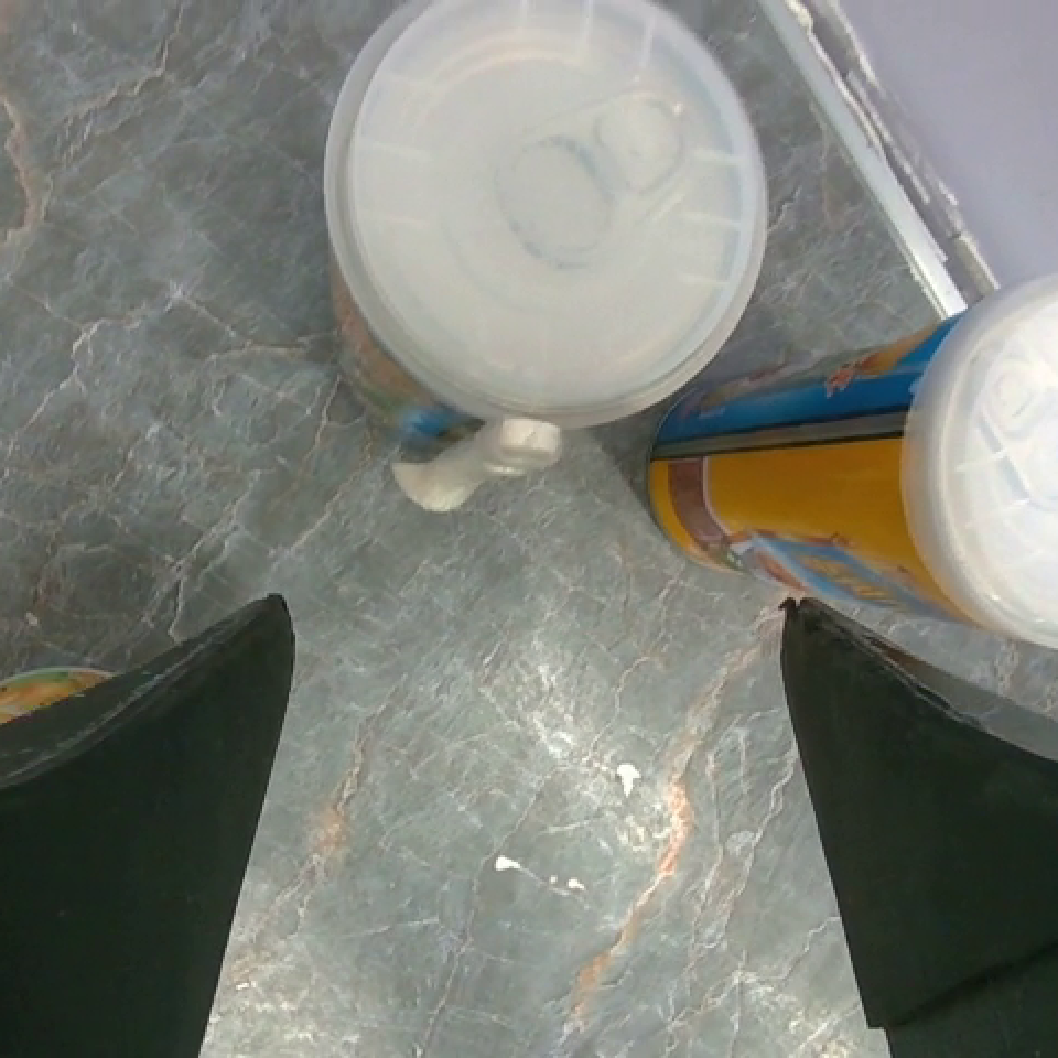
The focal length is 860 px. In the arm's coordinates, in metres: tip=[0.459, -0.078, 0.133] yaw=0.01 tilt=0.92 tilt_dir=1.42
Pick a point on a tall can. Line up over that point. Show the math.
Tall can: at (1026, 468)
Where the gripper would land: (453, 592)
Offset right in the picture ≈ 0.080 m
Offset up in the picture ≈ 0.027 m
Picture right, in the arm's axes = (cos(yaw), sin(yaw)) = (cos(0.01), sin(0.01)) = (1.000, 0.010)
Picture up, in the arm's axes = (-sin(yaw), cos(yaw)) = (-0.010, 1.000)
Move = offset right × picture right + offset up × picture up = 0.080 × (1.000, 0.010) + 0.027 × (-0.010, 1.000) = (0.080, 0.028) m
New position = tip + move = (0.459, -0.078) + (0.080, 0.028) = (0.539, -0.050) m
Length of the move = √(0.080² + 0.028²) = 0.085 m
Already lined up (within 0.02 m)? 0.085 ≥ 0.02, so no
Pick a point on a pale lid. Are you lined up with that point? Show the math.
Pale lid: at (556, 181)
Where the gripper would land: (453, 592)
Offset right in the picture ≈ -0.001 m
Offset up in the picture ≈ 0.068 m
Picture right, in the arm's axes = (cos(yaw), sin(yaw)) = (cos(0.01), sin(0.01)) = (1.000, 0.010)
Picture up, in the arm's axes = (-sin(yaw), cos(yaw)) = (-0.010, 1.000)
Move = offset right × picture right + offset up × picture up = -0.001 × (1.000, 0.010) + 0.068 × (-0.010, 1.000) = (-0.002, 0.068) m
New position = tip + move = (0.459, -0.078) + (-0.002, 0.068) = (0.457, -0.010) m
Length of the move = √((-0.002)² + 0.068²) = 0.068 m
Lined up (within 0.02 m)? 0.068 ≥ 0.02, so no
